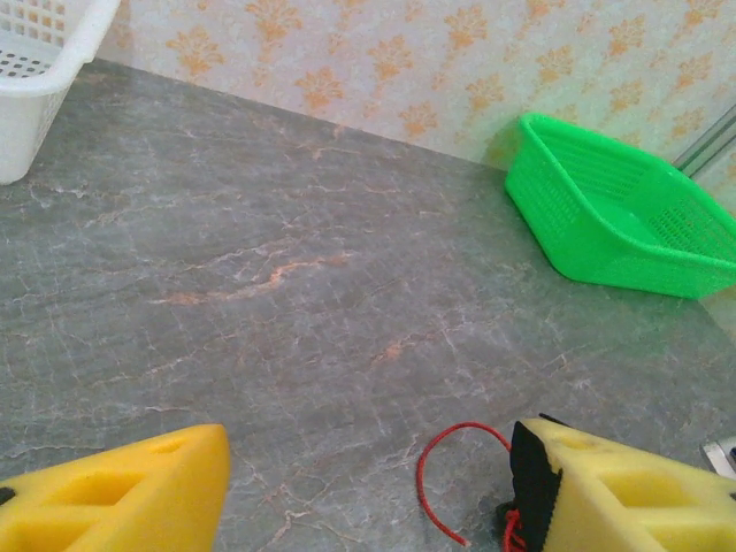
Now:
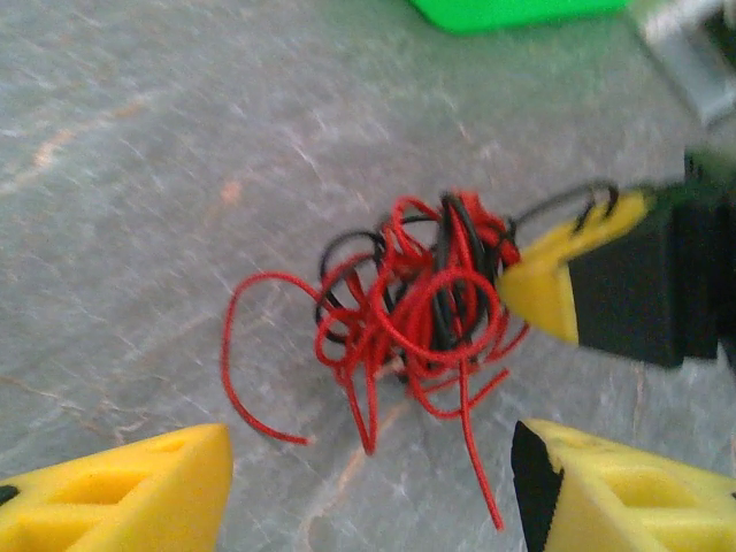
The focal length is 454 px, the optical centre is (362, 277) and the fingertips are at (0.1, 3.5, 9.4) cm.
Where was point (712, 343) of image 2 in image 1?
out of view
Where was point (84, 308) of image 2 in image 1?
[282, 403]
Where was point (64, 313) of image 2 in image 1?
[269, 403]
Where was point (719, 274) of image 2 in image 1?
out of view
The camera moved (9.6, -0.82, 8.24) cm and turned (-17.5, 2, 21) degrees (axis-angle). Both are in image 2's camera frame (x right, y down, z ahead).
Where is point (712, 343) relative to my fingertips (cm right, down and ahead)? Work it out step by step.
Match in image 1: out of view, so can't triangulate
Depth by eye ≈ 15.6 cm
Right of the camera ≈ 12.2 cm
Down from the camera ≈ 2.3 cm
From the fingertips = (right, down, depth) - fingertips = (12.2, 2.3, 15.6) - (0.1, 3.5, 9.4) = (12.1, -1.2, 6.2) cm
Between the fingers? no
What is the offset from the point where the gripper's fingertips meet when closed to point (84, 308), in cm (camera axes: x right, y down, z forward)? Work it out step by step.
Match in image 1: (282, 403)
Lens distortion: small
Corrected for the turn = (282, 403) rotated by (17.5, -2, -21) degrees = (294, 287)
Parallax in x = 294 - 84 = 210 px
Pixels from centre = 294 - 362 = -68 px
Depth = (focal length * move right - pixels from centre * move ahead) / parallax = (454 * 9.6 - (-68) * 8.24) / 210 = (4358.4 - (-560.32)) / 210 = 4918.72 / 210 = 23.4 cm
Right of the camera ≈ -14.5 cm
Down from the camera ≈ 1.7 cm
From the fingertips = (right, down, depth) - fingertips = (-14.5, 1.7, 23.4) - (0.1, 3.5, 9.4) = (-14.6, -1.8, 14.0) cm
Between the fingers? no
